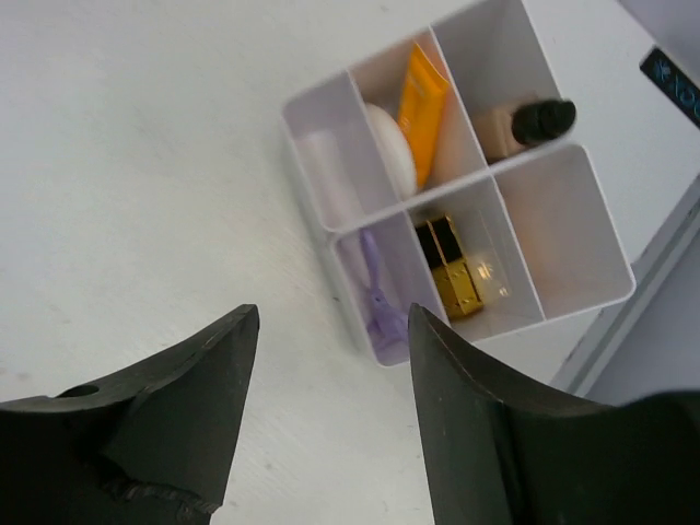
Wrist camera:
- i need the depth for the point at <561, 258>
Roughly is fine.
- around 12 inches
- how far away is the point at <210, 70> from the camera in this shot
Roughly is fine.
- around 14 inches
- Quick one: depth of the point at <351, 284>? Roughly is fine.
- around 12 inches
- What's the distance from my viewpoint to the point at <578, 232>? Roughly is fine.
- around 11 inches
